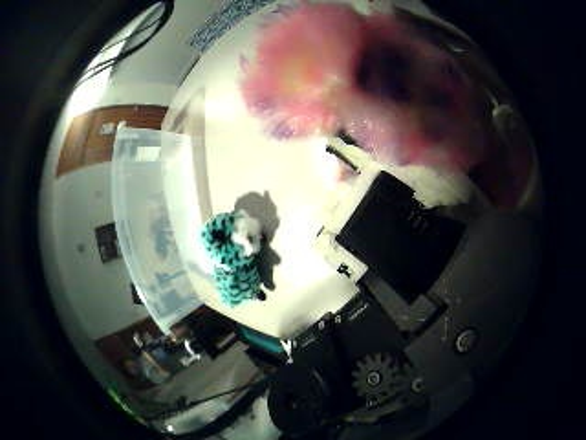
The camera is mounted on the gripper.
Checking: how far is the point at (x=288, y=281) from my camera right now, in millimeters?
189 mm
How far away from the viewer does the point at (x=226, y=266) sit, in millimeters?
154 mm
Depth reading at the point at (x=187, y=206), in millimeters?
260 mm
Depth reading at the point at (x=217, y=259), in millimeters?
144 mm
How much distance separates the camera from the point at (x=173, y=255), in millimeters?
218 mm
